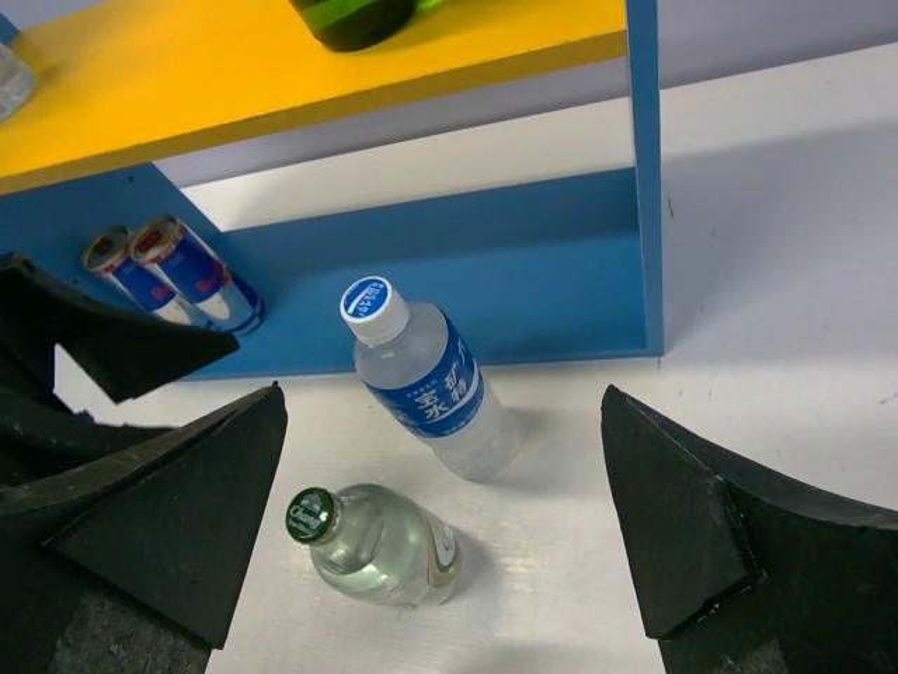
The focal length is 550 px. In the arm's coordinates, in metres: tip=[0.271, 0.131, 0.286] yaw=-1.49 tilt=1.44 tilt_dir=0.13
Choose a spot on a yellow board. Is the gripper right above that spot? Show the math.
Yellow board: pixel (148, 80)
Spot straight below the gripper: (593, 570)
Error right in the image ≈ -0.196 m
Error up in the image ≈ 0.242 m
Image right, in the arm's axes = (cos(yaw), sin(yaw)) = (cos(-1.49), sin(-1.49)) = (0.081, -0.997)
Image up, in the arm's axes = (-sin(yaw), cos(yaw)) = (0.997, 0.081)
Move = error right * image right + error up * image up = -0.196 * (0.081, -0.997) + 0.242 * (0.997, 0.081) = (0.225, 0.215) m
Goal = tip + move = (0.271, 0.131) + (0.225, 0.215) = (0.496, 0.346) m
Distance to move = sqrt(0.225^2 + 0.215^2) = 0.311 m
Lined up (within 0.02 m)? 0.311 >= 0.02, so no
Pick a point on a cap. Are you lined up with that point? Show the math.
Cap: pixel (372, 308)
Spot straight below the gripper: (593, 570)
Error right in the image ≈ -0.068 m
Error up in the image ≈ 0.094 m
Image right, in the arm's axes = (cos(yaw), sin(yaw)) = (cos(-1.49), sin(-1.49)) = (0.081, -0.997)
Image up, in the arm's axes = (-sin(yaw), cos(yaw)) = (0.997, 0.081)
Move = error right * image right + error up * image up = -0.068 * (0.081, -0.997) + 0.094 * (0.997, 0.081) = (0.088, 0.075) m
Goal = tip + move = (0.271, 0.131) + (0.088, 0.075) = (0.359, 0.206) m
Distance to move = sqrt(0.088^2 + 0.075^2) = 0.116 m
Lined up (within 0.02 m)? 0.116 >= 0.02, so no
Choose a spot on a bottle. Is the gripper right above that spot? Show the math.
Bottle: pixel (418, 368)
Spot straight below the gripper: (593, 570)
Error right in the image ≈ -0.060 m
Error up in the image ≈ 0.079 m
Image right, in the arm's axes = (cos(yaw), sin(yaw)) = (cos(-1.49), sin(-1.49)) = (0.081, -0.997)
Image up, in the arm's axes = (-sin(yaw), cos(yaw)) = (0.997, 0.081)
Move = error right * image right + error up * image up = -0.060 * (0.081, -0.997) + 0.079 * (0.997, 0.081) = (0.074, 0.066) m
Goal = tip + move = (0.271, 0.131) + (0.074, 0.066) = (0.345, 0.197) m
Distance to move = sqrt(0.074^2 + 0.066^2) = 0.099 m
Lined up (within 0.02 m)? 0.099 >= 0.02, so no
